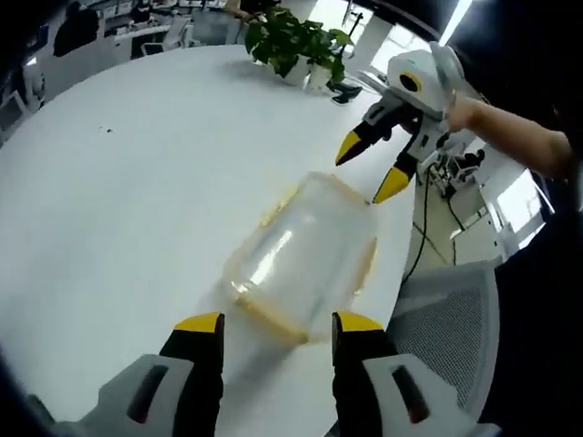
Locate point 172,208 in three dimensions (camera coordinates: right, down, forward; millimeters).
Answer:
(-149, -13, 217)

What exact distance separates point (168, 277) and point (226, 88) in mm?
487

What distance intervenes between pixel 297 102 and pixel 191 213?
0.456 metres

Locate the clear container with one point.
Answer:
(307, 252)

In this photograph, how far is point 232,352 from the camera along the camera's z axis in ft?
0.524

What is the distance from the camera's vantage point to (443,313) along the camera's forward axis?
0.684 ft

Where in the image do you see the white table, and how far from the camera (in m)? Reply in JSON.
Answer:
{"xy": [135, 183], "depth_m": 0.209}

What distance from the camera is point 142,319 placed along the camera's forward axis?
0.139 meters

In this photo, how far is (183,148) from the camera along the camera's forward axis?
271 millimetres

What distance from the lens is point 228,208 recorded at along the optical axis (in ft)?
0.811

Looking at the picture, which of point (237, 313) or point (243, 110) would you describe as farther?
point (243, 110)

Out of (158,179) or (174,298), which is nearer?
(174,298)

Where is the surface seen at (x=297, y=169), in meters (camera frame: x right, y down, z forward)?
(0.011, -0.086, 0.338)

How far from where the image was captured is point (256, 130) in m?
0.357

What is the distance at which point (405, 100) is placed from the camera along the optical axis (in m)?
0.187

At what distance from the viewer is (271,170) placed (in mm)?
313

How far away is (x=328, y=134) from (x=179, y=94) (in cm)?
38.8

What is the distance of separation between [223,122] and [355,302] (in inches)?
15.22

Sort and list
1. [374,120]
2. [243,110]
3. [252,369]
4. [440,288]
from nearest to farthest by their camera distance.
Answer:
[252,369] → [374,120] → [440,288] → [243,110]
